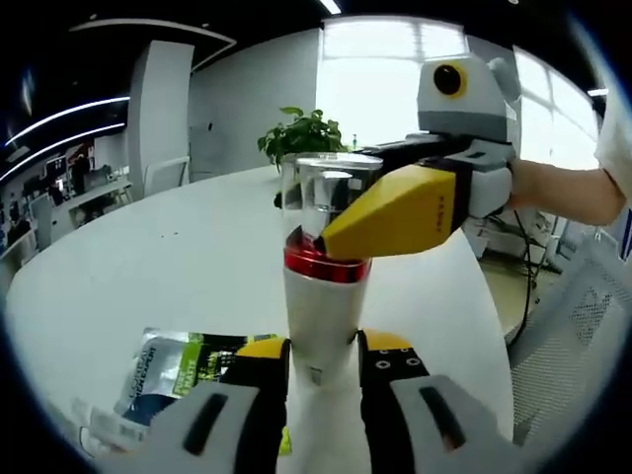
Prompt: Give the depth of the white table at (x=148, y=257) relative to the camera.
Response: It's 11.4 in away.

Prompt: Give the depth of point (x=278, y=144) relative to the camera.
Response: It's 30.6 in away.

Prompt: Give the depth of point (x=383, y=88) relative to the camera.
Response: It's 70.8 in away.

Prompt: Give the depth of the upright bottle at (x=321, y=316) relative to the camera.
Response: It's 3.5 in away.

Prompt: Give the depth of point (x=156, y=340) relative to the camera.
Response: It's 5.8 in away.

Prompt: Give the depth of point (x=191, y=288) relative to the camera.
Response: It's 9.2 in away.

